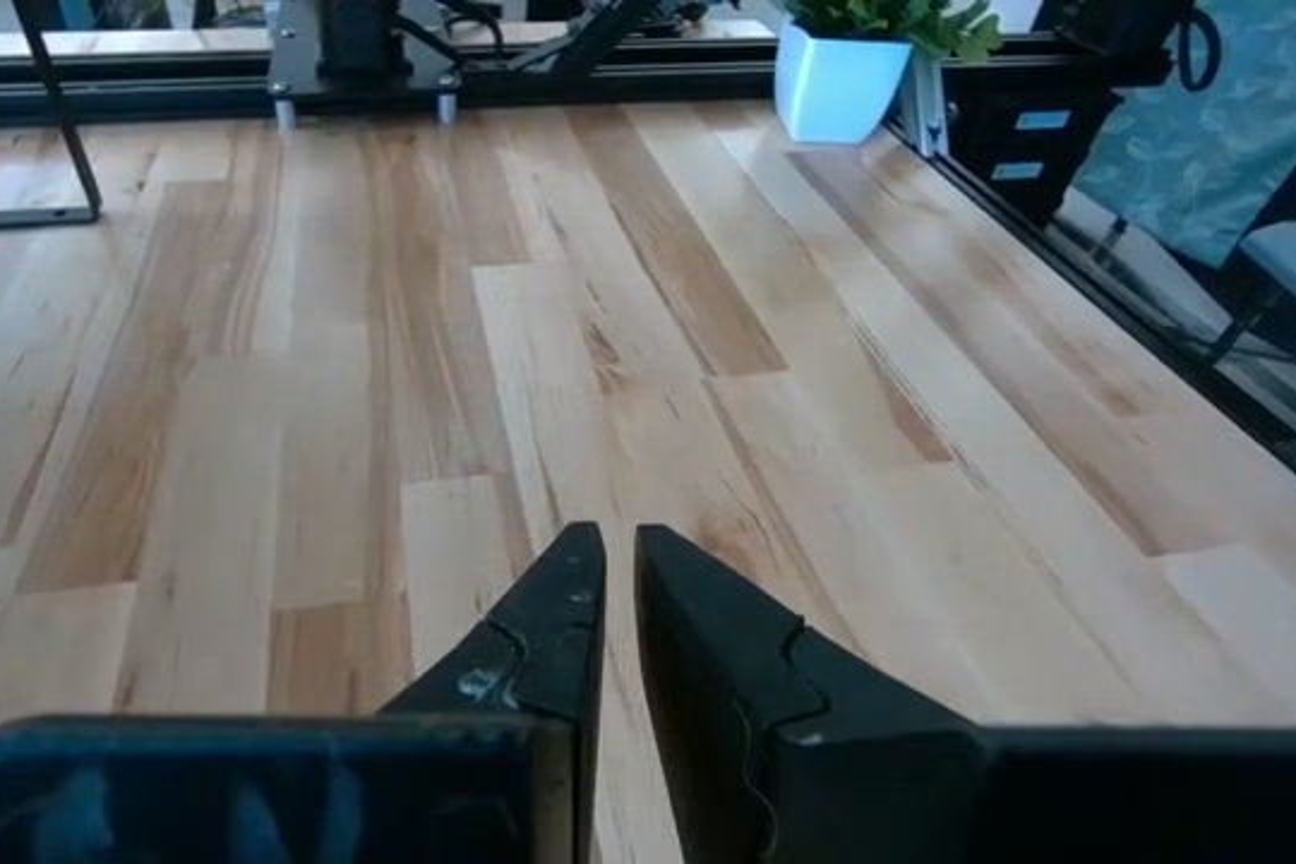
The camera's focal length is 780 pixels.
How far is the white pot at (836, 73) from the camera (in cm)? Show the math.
Real span ≈ 7.5 cm
Edge pixels: (775, 78), (891, 98)
Span in the image = √((891 − 775)² + (98 − 78)²) = 118 px
Distance = focal length × real span ÷ span in the image = 780 × 7.5 ÷ 118 = 49.6 cm
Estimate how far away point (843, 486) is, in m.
0.30
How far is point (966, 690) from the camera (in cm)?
24.0
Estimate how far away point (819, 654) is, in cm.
6.8
